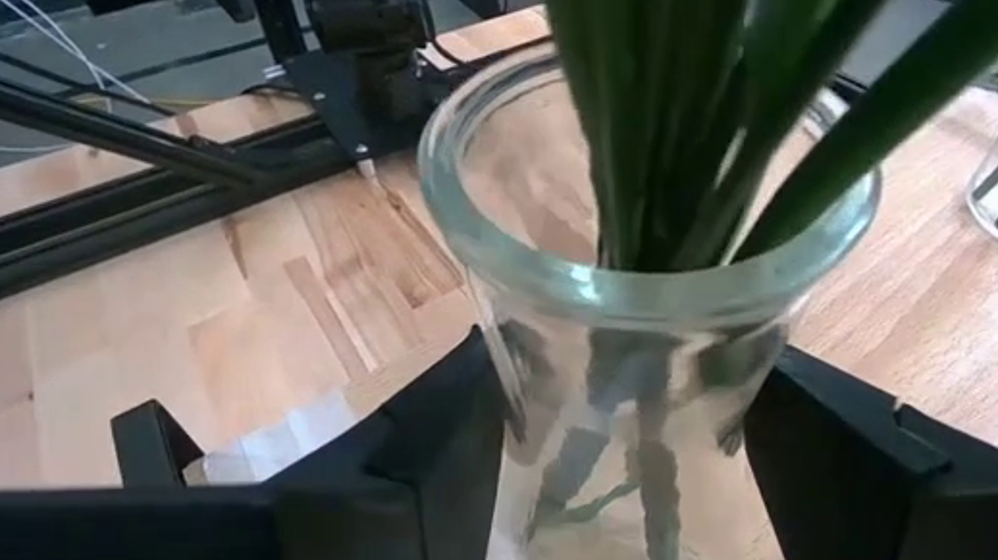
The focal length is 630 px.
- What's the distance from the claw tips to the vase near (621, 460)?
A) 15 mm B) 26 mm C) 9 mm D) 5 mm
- B)
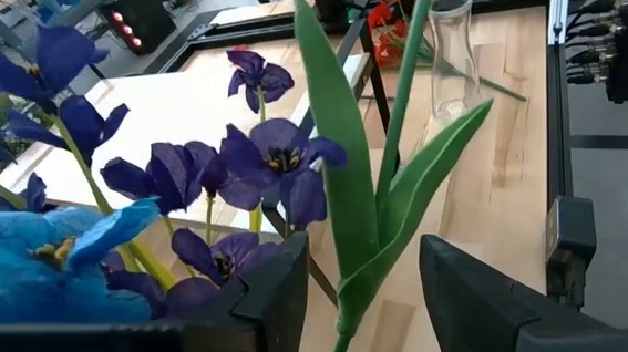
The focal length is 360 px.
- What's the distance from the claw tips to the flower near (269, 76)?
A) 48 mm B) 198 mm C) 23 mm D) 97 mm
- D)
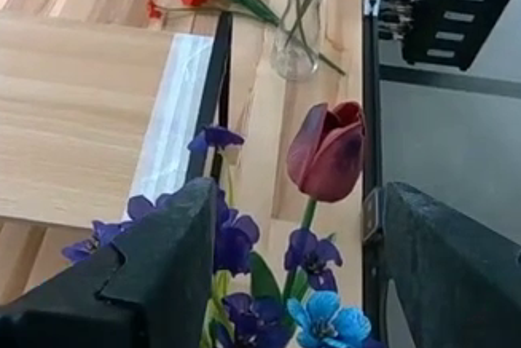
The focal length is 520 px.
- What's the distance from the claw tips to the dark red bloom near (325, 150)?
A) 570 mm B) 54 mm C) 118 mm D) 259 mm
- C)
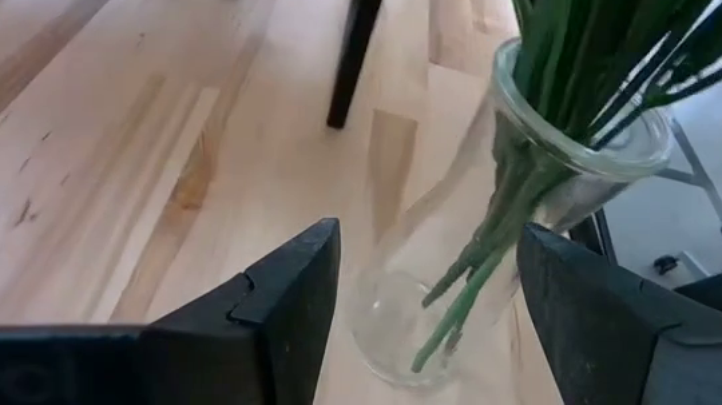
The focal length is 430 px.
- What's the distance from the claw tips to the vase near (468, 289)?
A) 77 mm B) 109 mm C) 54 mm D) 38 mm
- C)
